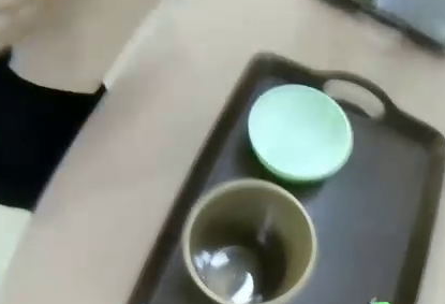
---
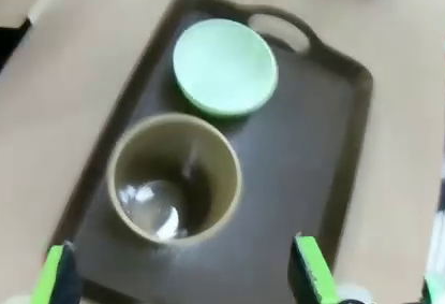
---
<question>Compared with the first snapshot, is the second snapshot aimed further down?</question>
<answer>yes</answer>
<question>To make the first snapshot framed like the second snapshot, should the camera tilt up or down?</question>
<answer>down</answer>
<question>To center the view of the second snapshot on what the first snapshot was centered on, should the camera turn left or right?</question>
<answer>left</answer>
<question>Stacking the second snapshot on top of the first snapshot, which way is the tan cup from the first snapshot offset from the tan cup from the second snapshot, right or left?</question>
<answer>right</answer>
